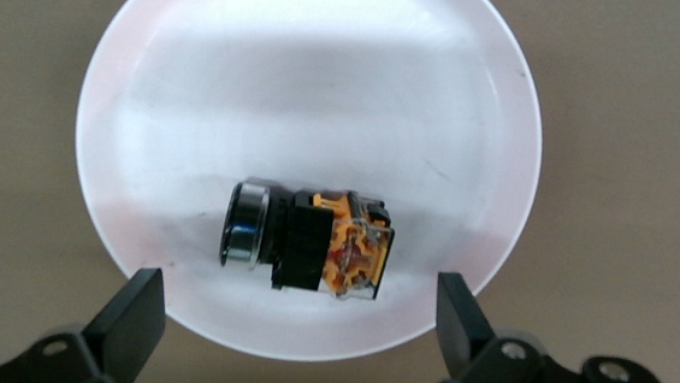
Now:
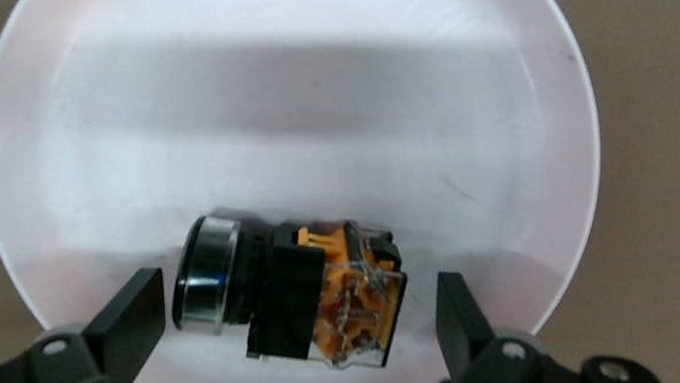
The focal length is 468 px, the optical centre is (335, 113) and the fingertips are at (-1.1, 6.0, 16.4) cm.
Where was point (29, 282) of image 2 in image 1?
[106, 228]
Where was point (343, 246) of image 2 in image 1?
[347, 208]
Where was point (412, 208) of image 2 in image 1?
[400, 183]
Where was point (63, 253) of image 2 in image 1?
[128, 207]
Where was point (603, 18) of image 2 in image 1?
[552, 43]
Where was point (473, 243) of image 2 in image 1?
[446, 213]
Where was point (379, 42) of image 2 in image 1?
[381, 54]
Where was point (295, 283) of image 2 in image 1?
[311, 234]
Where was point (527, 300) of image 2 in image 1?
[484, 256]
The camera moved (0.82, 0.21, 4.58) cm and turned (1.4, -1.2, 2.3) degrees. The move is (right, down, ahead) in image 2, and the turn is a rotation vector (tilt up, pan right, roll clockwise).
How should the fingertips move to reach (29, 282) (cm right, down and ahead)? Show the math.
Match in image 1: (106, 228)
Lens distortion: small
With the camera's turn undone = (106, 228) rotated by (-1.4, 1.2, -2.3) degrees = (122, 248)
Shift in x = 122 - 29 = 93 px
Pixels from centre = 122 - 335 = -213 px
Depth = (focal length * move right - pixels from centre * move ahead) / shift = (468 * 0.82 - (-213) * 4.58) / 93 = (383.76 - (-975.54)) / 93 = 1359.3 / 93 = 14.6 cm
Right of the camera ~ -9.7 cm
Down from the camera ~ 5.3 cm
Offset = (right, down, depth) - fingertips = (-9.7, 5.3, 14.6) - (-1.1, 6.0, 16.4) = (-8.6, -0.7, -1.8) cm
Between the fingers? no
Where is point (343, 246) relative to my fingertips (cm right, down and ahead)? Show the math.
Match in image 1: (347, 208)
Lens distortion: small
With the camera's turn undone = (347, 208) rotated by (-1.4, 1.2, -2.3) degrees = (361, 219)
Shift in y = 219 - 246 = -27 px
Pixels from centre = 219 - 113 = 106 px
Depth = (focal length * move down - pixels from centre * move ahead) / shift = (468 * 0.21 - 106 * 4.58) / (-27) = (98.28 - 485.48) / (-27) = -387.2 / (-27) = 14.3 cm
Right of the camera = (x - centre x) * depth / focal length = (343 - 335) * 14.3 / 468 = 0.2 cm
Down from the camera = (y - centre y) * depth / focal length = (246 - 113) * 14.3 / 468 = 4.1 cm
Offset = (right, down, depth) - fingertips = (0.2, 4.1, 14.3) - (-1.1, 6.0, 16.4) = (1.3, -1.9, -2.1) cm
Between the fingers? no
